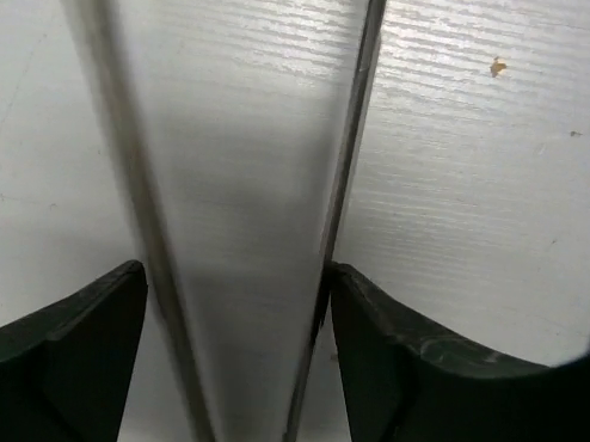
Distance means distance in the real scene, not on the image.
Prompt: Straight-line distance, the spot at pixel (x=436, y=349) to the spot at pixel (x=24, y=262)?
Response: 14.0 cm.

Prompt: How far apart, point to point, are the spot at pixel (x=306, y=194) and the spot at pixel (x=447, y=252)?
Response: 4.8 cm.

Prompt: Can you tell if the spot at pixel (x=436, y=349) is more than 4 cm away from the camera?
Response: Yes.

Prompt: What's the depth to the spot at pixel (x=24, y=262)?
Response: 15.6 cm.

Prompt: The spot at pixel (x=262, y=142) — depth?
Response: 14.6 cm.

